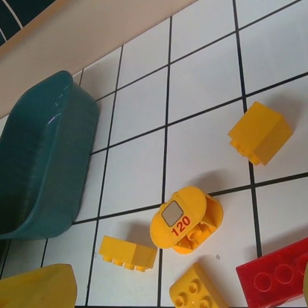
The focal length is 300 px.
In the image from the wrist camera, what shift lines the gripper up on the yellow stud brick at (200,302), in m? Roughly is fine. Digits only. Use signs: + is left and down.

-0.01, 0.12

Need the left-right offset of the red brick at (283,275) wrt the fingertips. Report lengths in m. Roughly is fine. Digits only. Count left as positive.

-0.07

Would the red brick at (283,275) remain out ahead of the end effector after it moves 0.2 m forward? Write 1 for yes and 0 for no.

0

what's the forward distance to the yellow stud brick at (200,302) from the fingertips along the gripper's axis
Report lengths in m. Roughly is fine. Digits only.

0.09

